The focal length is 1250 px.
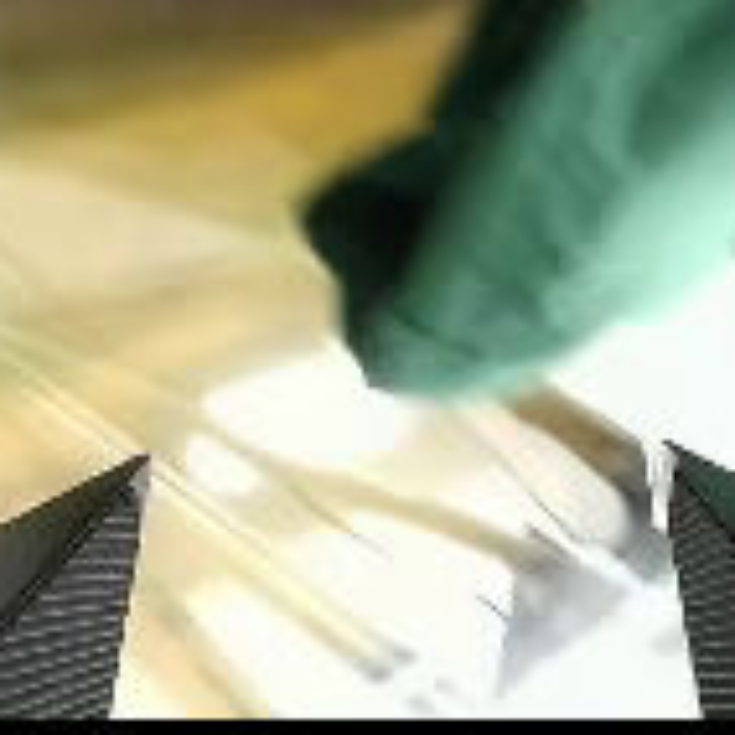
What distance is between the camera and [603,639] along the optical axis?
51.4 cm

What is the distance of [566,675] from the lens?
49.6cm

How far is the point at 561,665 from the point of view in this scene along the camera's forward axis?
48.9 cm

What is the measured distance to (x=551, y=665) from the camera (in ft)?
1.573

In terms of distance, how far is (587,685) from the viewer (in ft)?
1.717
